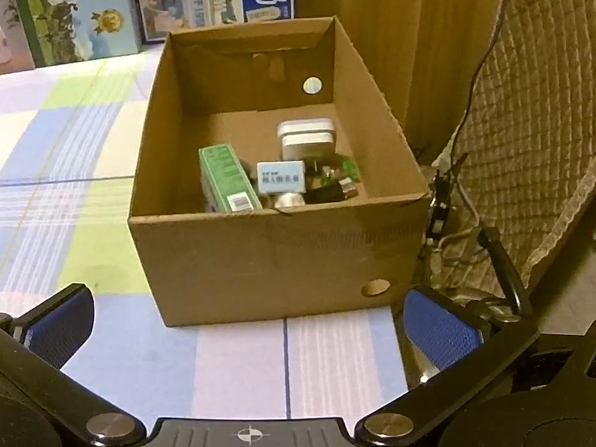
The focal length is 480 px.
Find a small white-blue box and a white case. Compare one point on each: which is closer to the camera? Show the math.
Small white-blue box: pixel (281, 175), depth ≈ 40.3 cm
White case: pixel (306, 137), depth ≈ 49.9 cm
Comparison: 40.3 < 49.9
Closer to the camera: small white-blue box
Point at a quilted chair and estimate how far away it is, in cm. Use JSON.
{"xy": [562, 129], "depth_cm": 64.7}
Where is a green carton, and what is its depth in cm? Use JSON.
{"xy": [229, 179], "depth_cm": 40.7}
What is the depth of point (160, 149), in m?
0.452
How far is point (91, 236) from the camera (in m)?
0.492
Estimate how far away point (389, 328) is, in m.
0.381
